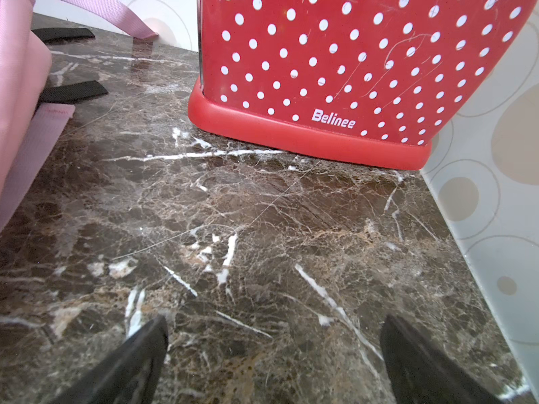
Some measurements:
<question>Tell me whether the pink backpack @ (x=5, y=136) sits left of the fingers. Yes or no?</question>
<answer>yes</answer>
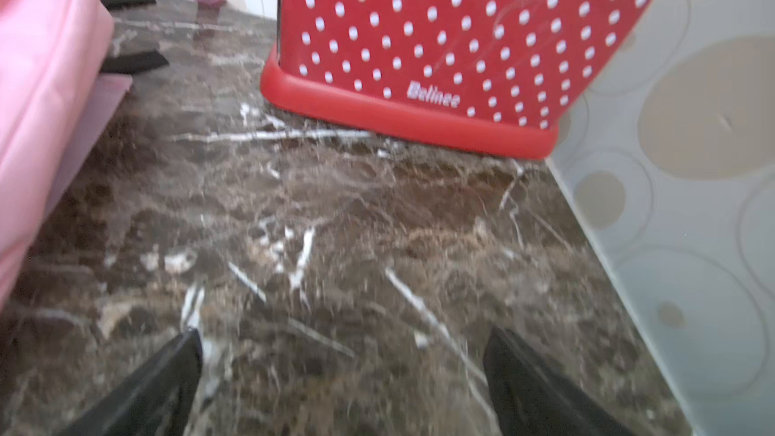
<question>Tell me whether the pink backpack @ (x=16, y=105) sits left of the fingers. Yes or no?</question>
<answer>yes</answer>
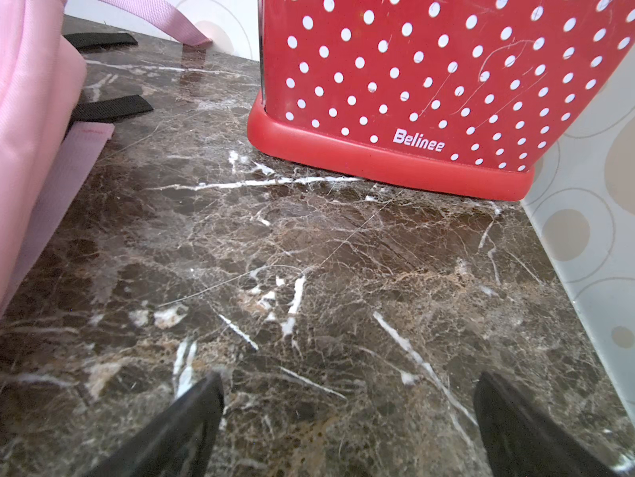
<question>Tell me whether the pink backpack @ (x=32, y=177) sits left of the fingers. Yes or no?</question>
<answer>yes</answer>
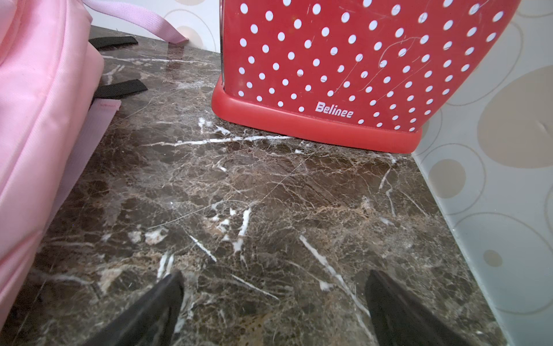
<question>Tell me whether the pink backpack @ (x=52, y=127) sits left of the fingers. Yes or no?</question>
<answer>yes</answer>
